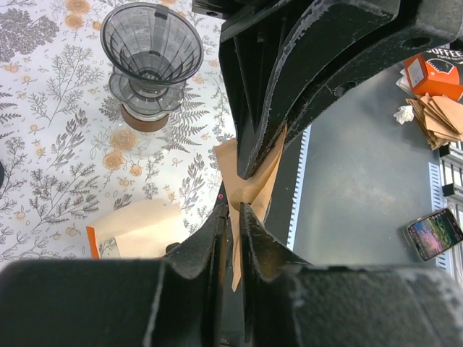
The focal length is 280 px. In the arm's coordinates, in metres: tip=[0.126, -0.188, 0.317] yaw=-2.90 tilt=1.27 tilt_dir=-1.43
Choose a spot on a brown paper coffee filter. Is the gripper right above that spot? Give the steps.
Brown paper coffee filter: at (253, 191)
Going straight down, the gripper lands at: (173, 262)
Gap right in the image: about 0.017 m
Gap up in the image: about 0.016 m
Image right, in the arm's axes = (cos(yaw), sin(yaw)) = (cos(-2.90), sin(-2.90)) = (-0.971, -0.239)
Image up, in the arm's axes = (-sin(yaw), cos(yaw)) = (0.239, -0.971)
Move = gap right * image right + gap up * image up = 0.017 * (-0.971, -0.239) + 0.016 * (0.239, -0.971) = (-0.013, -0.020) m
New position = tip + move = (0.126, -0.188) + (-0.013, -0.020) = (0.113, -0.208) m
Distance to move = sqrt((-0.013)^2 + (-0.020)^2) = 0.024 m
Lined up (within 0.02 m)? 0.024 >= 0.02, so no
